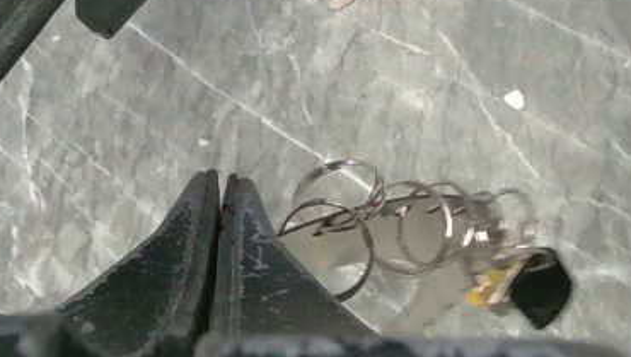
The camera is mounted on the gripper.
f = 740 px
What is the distance between the camera and the surface at (536, 318)? [m] Roughly is fine. Digits only.
Answer:
0.33
How far away does the surface at (416, 166) sit from the point where this was shot? [m] Roughly is fine. Digits only.
Answer:
0.37
Is the surface at (364, 258) less than 0.49 m away from where the picture was taken? Return a boolean.
Answer:
True
I'm trying to tell which is farther from the camera, the surface at (33, 21) or the surface at (326, 180).
Answer:
surface at (326, 180)
the depth at the surface at (408, 274)? [m] Roughly is fine. Digits only.
Answer:
0.35
How far off is the surface at (348, 38) from whoever took this picture? [m] Roughly is fine. Digits only.
Answer:
0.40
Give me the direct distance from the surface at (364, 258) to the surface at (408, 274). [m] Roughly is fine. Digits only.
Answer:
0.02
